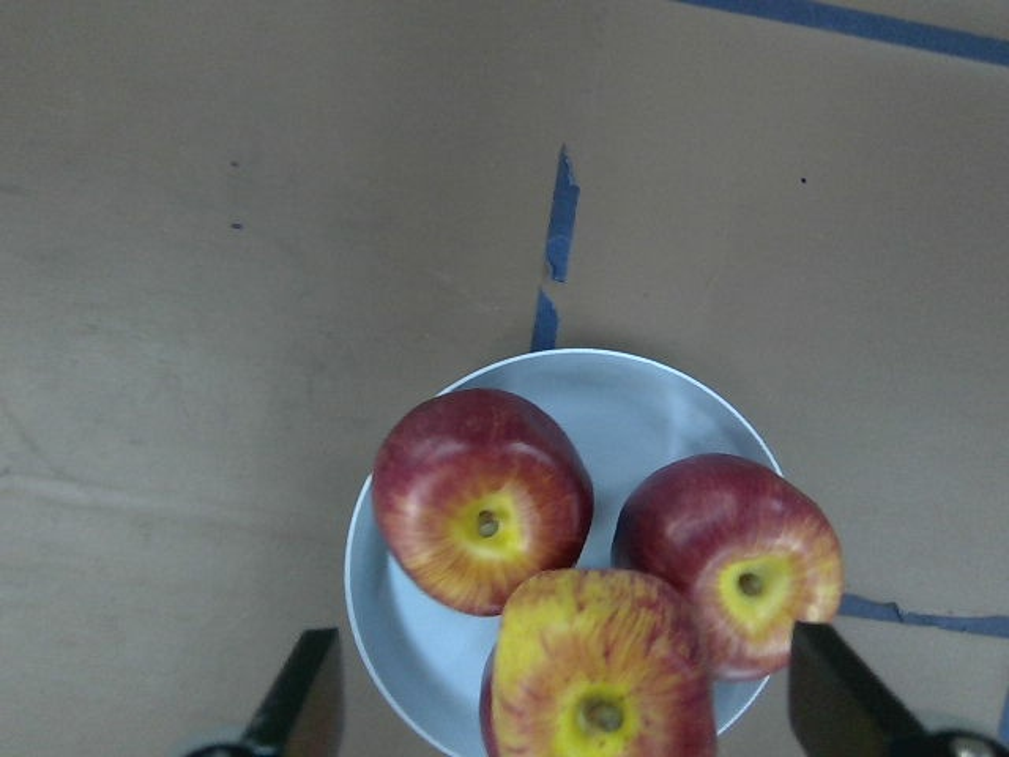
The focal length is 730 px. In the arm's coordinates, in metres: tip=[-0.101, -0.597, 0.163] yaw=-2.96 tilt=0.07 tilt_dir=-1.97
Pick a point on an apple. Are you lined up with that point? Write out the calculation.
Apple: at (481, 484)
Going straight down, the gripper lands at: (546, 583)
Gap right in the picture ≈ -0.018 m
Gap up in the picture ≈ 0.021 m
Picture right, in the arm's axes = (cos(yaw), sin(yaw)) = (cos(-2.96), sin(-2.96)) = (-0.984, -0.181)
Picture up, in the arm's axes = (-sin(yaw), cos(yaw)) = (0.181, -0.984)
Move = gap right × picture right + gap up × picture up = -0.018 × (-0.984, -0.181) + 0.021 × (0.181, -0.984) = (0.022, -0.017) m
Target = tip + move = (-0.101, -0.597) + (0.022, -0.017) = (-0.079, -0.614) m
Length of the move = √(0.022² + (-0.017)²) = 0.028 m
Lined up (within 0.02 m)? 0.028 ≥ 0.02, so no
